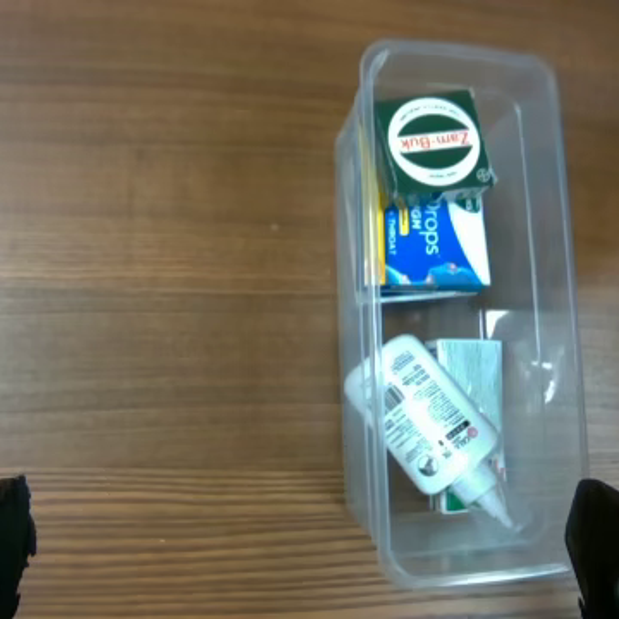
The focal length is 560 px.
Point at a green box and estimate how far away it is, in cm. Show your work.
Pixel: (434, 160)
Endpoints: (378, 158), (484, 144)
Size in the image = sqrt((484 - 378)**2 + (158 - 144)**2) = 107 px
Actual size ~ 6.4 cm
Distance from the camera = focal length * actual size / size in the image = 560 * 6.4 / 107 = 33.5 cm
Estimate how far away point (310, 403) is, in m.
0.399
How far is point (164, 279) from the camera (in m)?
0.389
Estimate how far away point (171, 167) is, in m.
0.399
